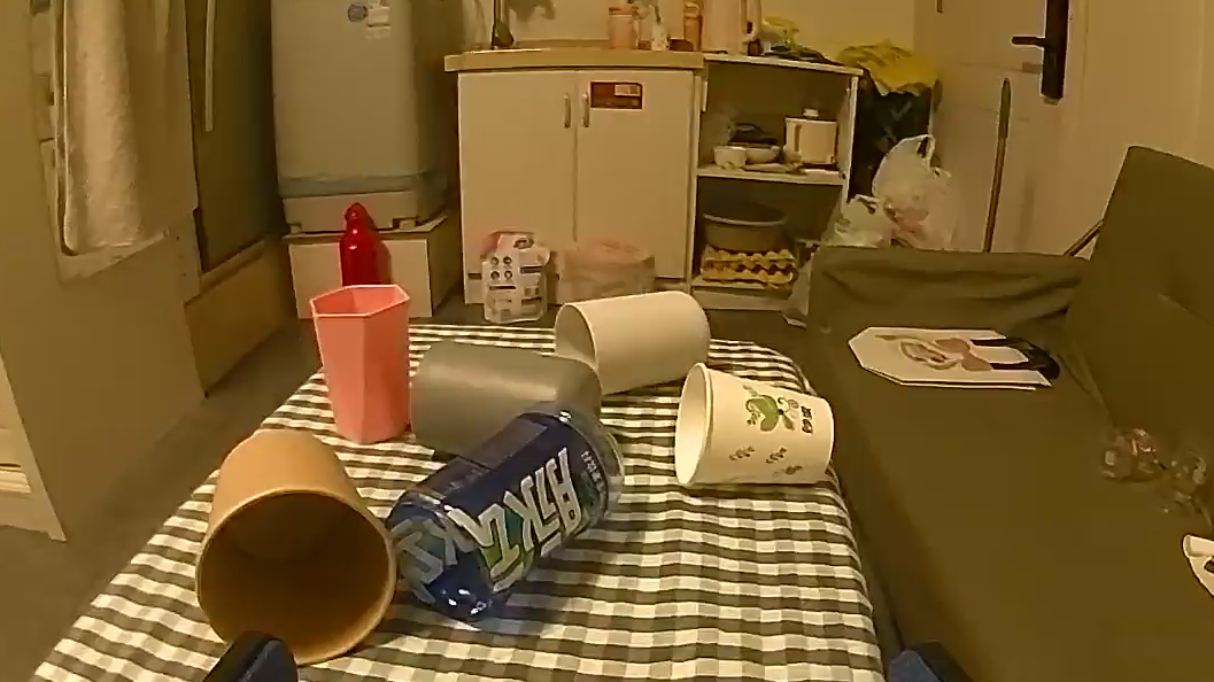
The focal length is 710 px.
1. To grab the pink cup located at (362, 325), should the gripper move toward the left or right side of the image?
Left.
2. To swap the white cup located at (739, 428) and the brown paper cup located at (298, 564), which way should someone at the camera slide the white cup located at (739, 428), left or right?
Left.
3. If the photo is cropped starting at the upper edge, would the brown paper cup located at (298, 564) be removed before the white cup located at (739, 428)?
No.
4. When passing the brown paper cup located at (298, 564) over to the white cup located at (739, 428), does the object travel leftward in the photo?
No.
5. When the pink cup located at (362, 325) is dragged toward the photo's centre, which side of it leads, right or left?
Right.
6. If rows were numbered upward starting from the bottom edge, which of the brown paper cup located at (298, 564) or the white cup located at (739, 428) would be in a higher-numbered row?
The white cup.
